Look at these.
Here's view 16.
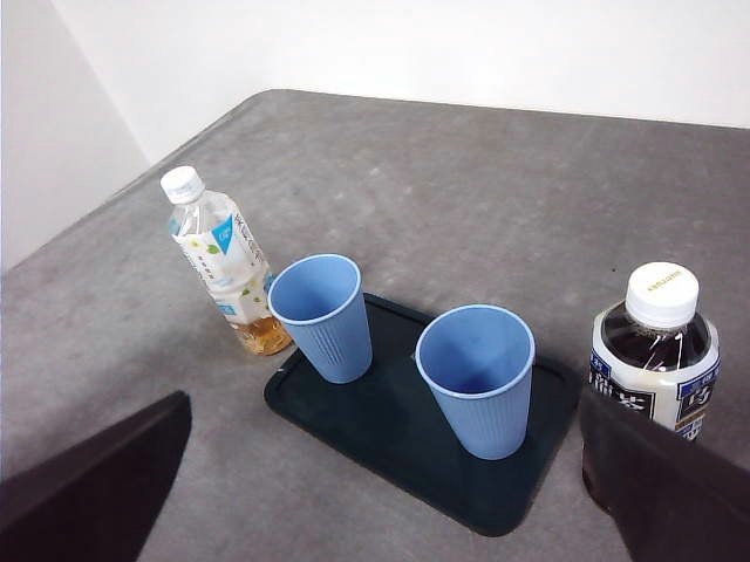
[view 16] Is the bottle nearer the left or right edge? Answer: Left.
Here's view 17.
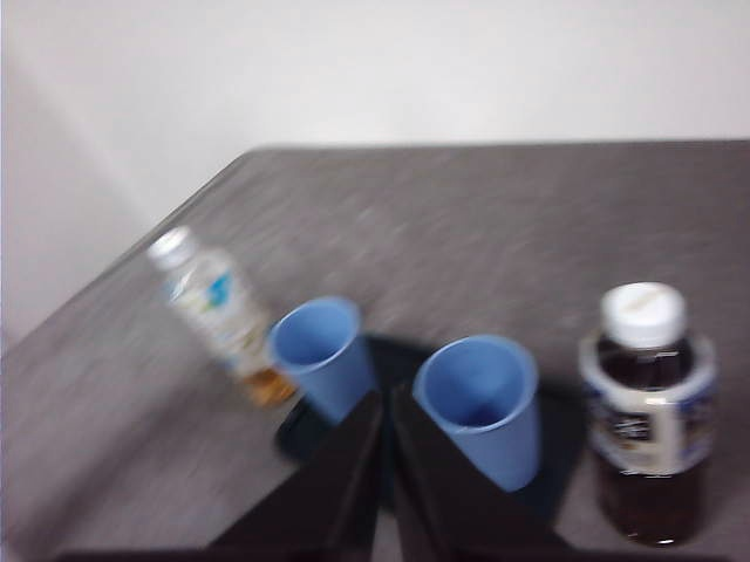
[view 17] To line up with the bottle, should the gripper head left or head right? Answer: Right.
